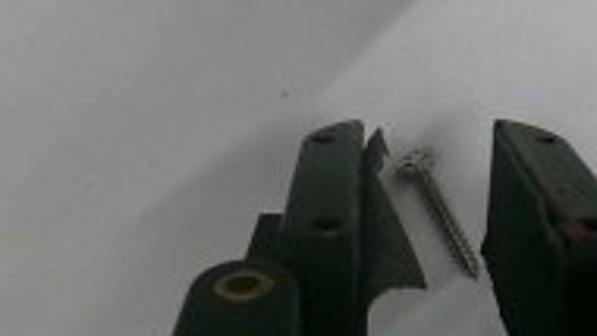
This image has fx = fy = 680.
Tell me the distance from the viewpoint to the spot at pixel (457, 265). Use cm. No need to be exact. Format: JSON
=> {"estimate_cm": 11}
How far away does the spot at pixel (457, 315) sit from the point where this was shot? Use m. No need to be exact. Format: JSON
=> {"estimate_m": 0.11}
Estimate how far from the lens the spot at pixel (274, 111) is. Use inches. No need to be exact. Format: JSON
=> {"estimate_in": 4}
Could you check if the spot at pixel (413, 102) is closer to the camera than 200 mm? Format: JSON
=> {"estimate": true}
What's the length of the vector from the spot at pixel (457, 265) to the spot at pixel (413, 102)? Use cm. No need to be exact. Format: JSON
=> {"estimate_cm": 3}
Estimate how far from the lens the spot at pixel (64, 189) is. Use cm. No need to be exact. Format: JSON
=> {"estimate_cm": 12}
